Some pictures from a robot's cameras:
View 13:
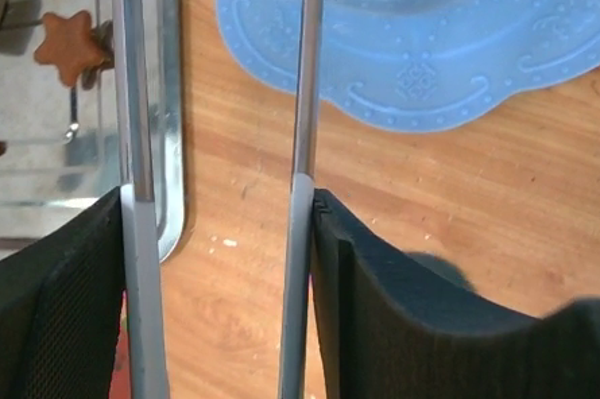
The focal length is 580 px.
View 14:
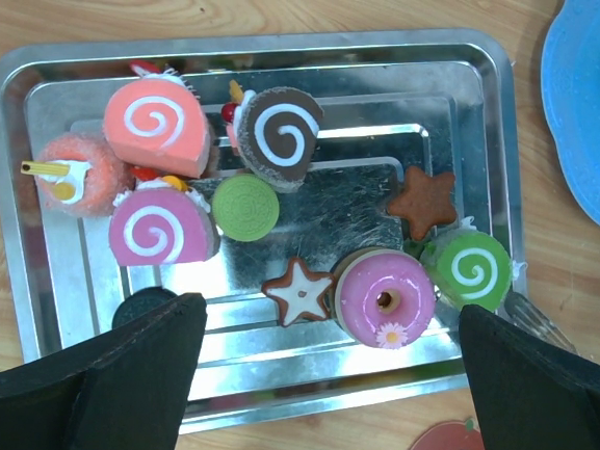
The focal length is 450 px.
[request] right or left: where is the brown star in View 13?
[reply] Left
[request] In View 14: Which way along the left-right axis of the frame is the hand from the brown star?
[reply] Left
